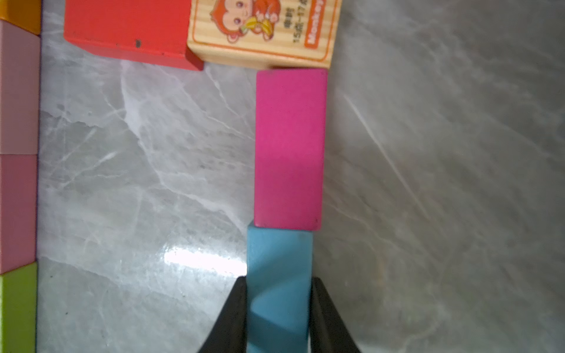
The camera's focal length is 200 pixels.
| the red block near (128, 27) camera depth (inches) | 3.4 |
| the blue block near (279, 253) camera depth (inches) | 3.3 |
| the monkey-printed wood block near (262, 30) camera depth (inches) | 3.1 |
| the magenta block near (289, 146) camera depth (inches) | 3.2 |
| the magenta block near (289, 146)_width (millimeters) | 28 |
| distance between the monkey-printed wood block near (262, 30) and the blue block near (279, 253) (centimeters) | 8.4 |
